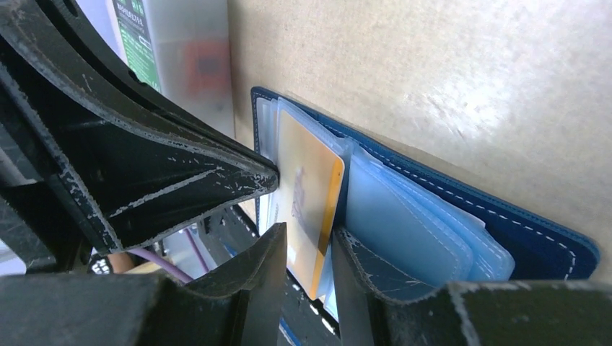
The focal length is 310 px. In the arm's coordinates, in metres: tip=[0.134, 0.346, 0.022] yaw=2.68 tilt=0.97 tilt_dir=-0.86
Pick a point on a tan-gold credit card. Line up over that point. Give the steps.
Tan-gold credit card: pixel (311, 167)
Where the gripper would land: (310, 231)
Gap right in the picture ≈ -0.003 m
Gap up in the picture ≈ 0.031 m
Picture right, in the arm's axes = (cos(yaw), sin(yaw)) = (cos(2.68), sin(2.68)) = (-0.895, 0.445)
Picture up, in the arm's axes = (-sin(yaw), cos(yaw)) = (-0.445, -0.895)
Move = gap right × picture right + gap up × picture up = -0.003 × (-0.895, 0.445) + 0.031 × (-0.445, -0.895) = (-0.011, -0.029) m
Target = tip + move = (0.134, 0.346) + (-0.011, -0.029) = (0.123, 0.317) m
Length of the move = √((-0.011)² + (-0.029)²) = 0.031 m
Already lined up (within 0.02 m)? 0.031 ≥ 0.02, so no
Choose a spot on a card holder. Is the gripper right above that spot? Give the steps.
Card holder: pixel (555, 254)
Where the gripper would land: (310, 231)
Gap right in the picture ≈ 0.085 m
Gap up in the picture ≈ 0.040 m (measured in the arm's xy plane; from this camera angle, the point appears below the landing spot)
Picture right, in the arm's axes = (cos(yaw), sin(yaw)) = (cos(2.68), sin(2.68)) = (-0.895, 0.445)
Picture up, in the arm's axes = (-sin(yaw), cos(yaw)) = (-0.445, -0.895)
Move = gap right × picture right + gap up × picture up = 0.085 × (-0.895, 0.445) + 0.040 × (-0.445, -0.895) = (-0.094, 0.002) m
Target = tip + move = (0.134, 0.346) + (-0.094, 0.002) = (0.040, 0.348) m
Length of the move = √((-0.094)² + 0.002²) = 0.094 m
Lined up (within 0.02 m)? 0.094 ≥ 0.02, so no
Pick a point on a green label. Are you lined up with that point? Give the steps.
Green label: pixel (134, 55)
Where the gripper would land: (310, 231)
Gap right in the picture ≈ -0.144 m
Gap up in the picture ≈ 0.068 m
Picture right, in the arm's axes = (cos(yaw), sin(yaw)) = (cos(2.68), sin(2.68)) = (-0.895, 0.445)
Picture up, in the arm's axes = (-sin(yaw), cos(yaw)) = (-0.445, -0.895)
Move = gap right × picture right + gap up × picture up = -0.144 × (-0.895, 0.445) + 0.068 × (-0.445, -0.895) = (0.099, -0.125) m
Target = tip + move = (0.134, 0.346) + (0.099, -0.125) = (0.233, 0.221) m
Length of the move = √(0.099² + (-0.125)²) = 0.159 m
Lined up (within 0.02 m)? 0.159 ≥ 0.02, so no
